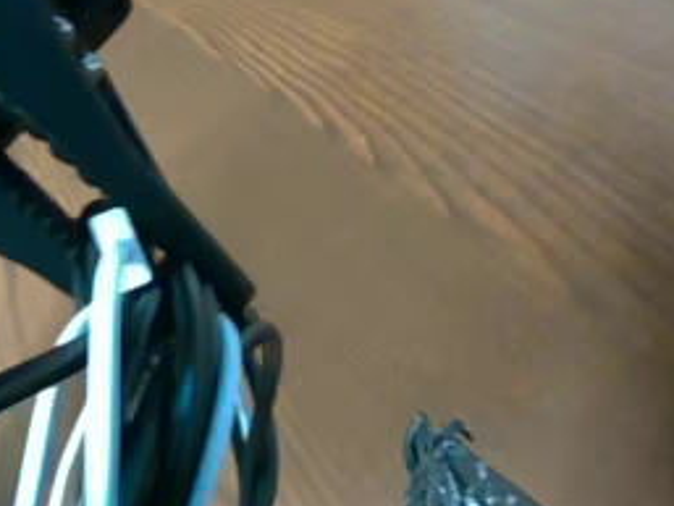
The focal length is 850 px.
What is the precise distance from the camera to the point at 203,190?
59.2 centimetres

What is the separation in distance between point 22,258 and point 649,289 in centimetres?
33.2

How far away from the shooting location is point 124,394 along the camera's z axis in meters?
0.122

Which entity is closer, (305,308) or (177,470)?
(177,470)

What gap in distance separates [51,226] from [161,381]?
0.044 metres

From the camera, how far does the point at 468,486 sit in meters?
0.092

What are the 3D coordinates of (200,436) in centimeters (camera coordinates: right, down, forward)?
(-2.0, 2.6, 12.0)

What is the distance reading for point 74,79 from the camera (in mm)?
147

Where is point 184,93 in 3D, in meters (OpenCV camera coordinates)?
(-0.126, -0.132, 0.690)

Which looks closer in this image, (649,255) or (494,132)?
(649,255)

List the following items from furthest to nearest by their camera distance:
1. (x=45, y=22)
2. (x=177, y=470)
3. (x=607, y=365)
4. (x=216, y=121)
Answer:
(x=216, y=121), (x=607, y=365), (x=45, y=22), (x=177, y=470)

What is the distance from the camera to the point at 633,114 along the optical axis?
0.495 m

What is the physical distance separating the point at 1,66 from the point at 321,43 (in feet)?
1.762

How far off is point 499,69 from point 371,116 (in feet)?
0.277

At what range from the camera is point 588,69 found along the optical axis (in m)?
0.530

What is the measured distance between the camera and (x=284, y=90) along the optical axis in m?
0.637

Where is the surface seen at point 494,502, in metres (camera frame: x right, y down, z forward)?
(0.015, 0.024, 0.088)

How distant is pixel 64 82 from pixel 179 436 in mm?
68

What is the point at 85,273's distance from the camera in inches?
5.82

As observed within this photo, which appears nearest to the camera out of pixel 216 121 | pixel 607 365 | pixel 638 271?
pixel 607 365

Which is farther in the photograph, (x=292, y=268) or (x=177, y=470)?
(x=292, y=268)

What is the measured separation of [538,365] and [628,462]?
0.059 metres

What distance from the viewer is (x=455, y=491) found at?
92mm
